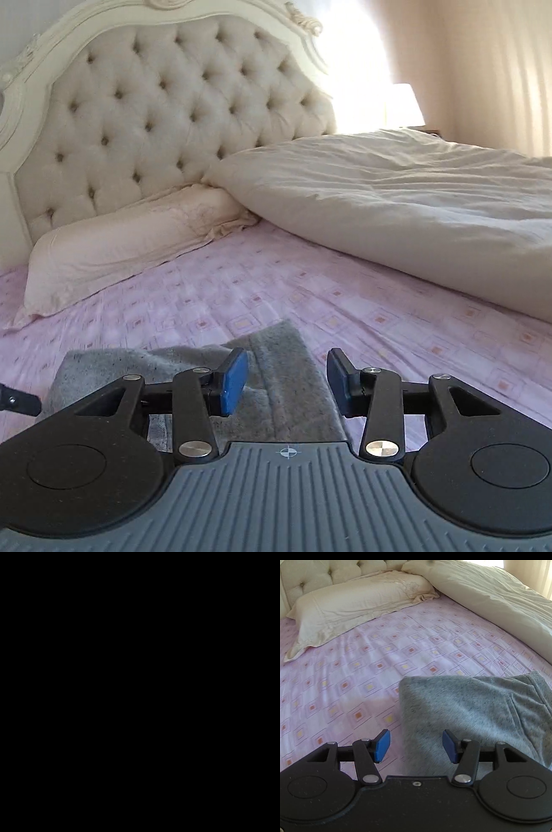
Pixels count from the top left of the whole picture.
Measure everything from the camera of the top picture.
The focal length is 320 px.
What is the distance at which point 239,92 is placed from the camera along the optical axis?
3.225 ft

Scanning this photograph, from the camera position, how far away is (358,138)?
88.8cm

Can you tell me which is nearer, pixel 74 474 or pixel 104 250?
pixel 74 474

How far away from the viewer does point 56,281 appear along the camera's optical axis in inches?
21.90

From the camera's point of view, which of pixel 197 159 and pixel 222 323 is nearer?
pixel 222 323

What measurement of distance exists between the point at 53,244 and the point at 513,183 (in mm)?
1004

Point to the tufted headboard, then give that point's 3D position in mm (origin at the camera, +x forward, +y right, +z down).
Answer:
[142,128], at (867, -427, -471)

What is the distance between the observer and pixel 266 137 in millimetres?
1081

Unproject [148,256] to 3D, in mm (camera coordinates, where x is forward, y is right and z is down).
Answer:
(661, -282, -46)

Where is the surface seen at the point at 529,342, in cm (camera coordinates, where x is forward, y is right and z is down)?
(22.8, 24.3, 6.3)

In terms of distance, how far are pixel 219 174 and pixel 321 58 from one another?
0.798 meters

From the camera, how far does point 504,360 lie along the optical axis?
22.2 centimetres

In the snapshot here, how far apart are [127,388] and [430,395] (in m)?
0.087

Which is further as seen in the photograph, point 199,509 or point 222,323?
point 222,323

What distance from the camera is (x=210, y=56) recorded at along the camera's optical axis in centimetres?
88.6

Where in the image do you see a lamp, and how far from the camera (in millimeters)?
[406, 107], 1308 millimeters

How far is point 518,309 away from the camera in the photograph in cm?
27.0

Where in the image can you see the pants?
(278,353)

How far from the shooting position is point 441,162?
725 mm

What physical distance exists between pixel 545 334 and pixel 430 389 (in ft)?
0.885
